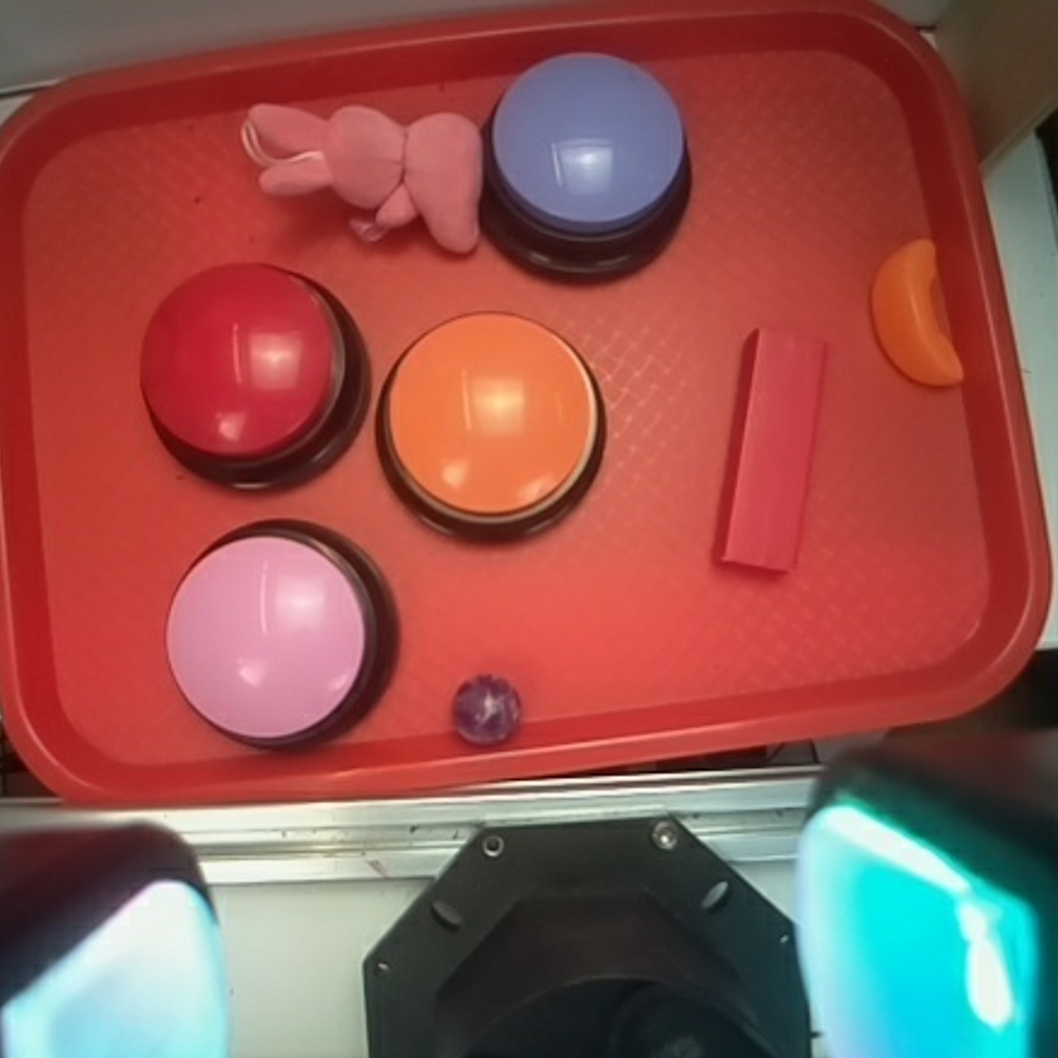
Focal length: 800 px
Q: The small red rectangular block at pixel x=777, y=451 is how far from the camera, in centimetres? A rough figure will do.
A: 29 centimetres
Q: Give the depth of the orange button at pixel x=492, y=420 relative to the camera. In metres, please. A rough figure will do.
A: 0.28 metres
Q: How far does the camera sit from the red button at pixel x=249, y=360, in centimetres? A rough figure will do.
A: 28 centimetres
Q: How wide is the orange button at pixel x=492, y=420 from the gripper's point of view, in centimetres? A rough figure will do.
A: 8 centimetres
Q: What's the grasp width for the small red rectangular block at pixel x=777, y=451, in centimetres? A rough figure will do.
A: 3 centimetres
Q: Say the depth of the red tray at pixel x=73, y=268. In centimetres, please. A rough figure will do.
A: 32 centimetres
